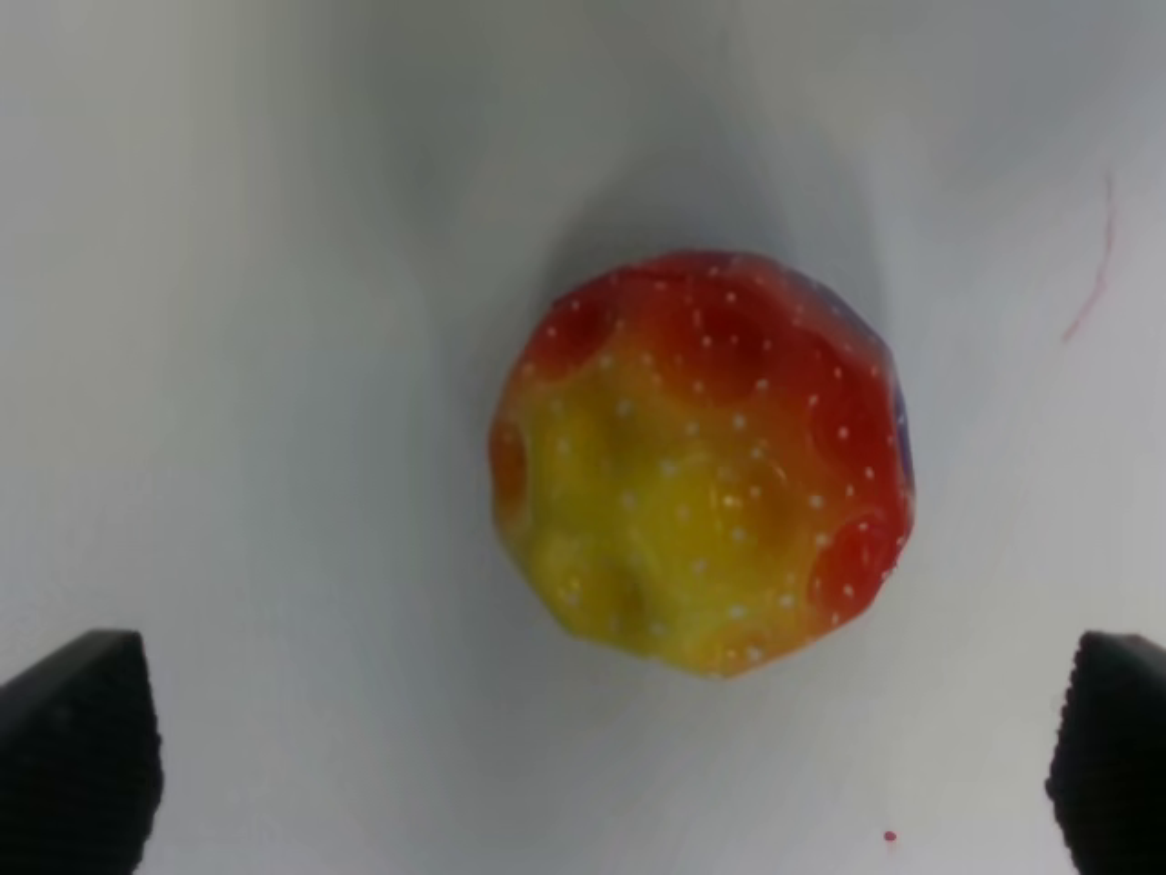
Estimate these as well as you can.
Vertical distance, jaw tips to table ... 9.4 cm.
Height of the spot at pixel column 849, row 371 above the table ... 4.9 cm.
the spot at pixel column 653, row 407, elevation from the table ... 5.5 cm.
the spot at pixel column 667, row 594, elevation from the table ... 5.9 cm.
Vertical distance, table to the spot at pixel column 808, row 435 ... 5.7 cm.
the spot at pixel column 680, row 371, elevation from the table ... 5.2 cm.
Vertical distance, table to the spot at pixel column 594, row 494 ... 5.6 cm.
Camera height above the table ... 20.4 cm.
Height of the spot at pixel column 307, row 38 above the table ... 0.0 cm.
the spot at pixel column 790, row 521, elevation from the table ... 6.1 cm.
